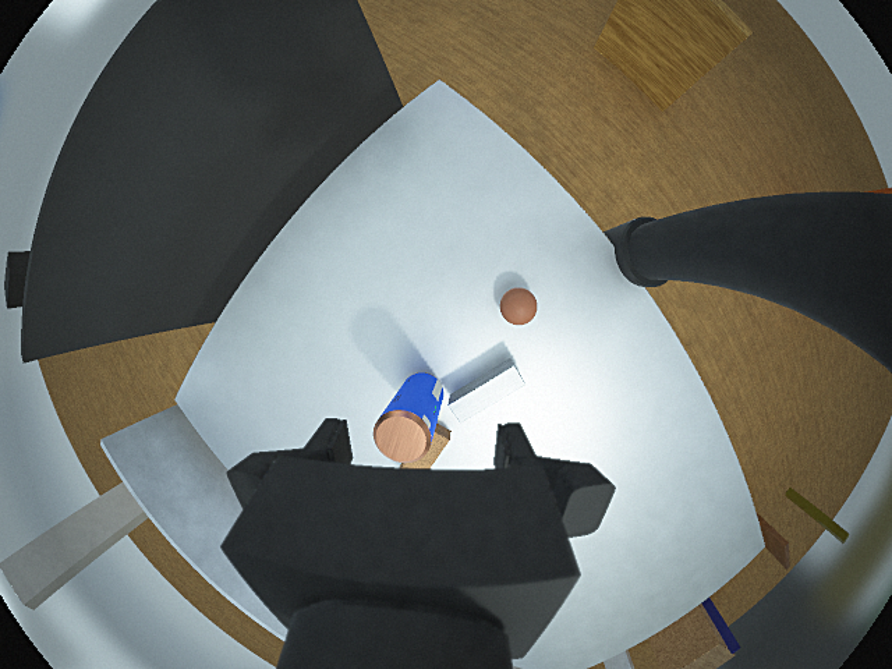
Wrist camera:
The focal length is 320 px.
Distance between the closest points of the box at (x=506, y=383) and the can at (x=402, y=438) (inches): 0.3
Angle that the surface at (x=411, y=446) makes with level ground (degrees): 0
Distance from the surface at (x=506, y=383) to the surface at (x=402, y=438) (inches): 5.5
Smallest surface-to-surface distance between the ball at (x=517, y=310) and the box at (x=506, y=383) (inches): 1.7
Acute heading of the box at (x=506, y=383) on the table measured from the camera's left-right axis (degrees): 33
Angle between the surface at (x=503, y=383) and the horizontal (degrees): 1
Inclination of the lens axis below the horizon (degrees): 81
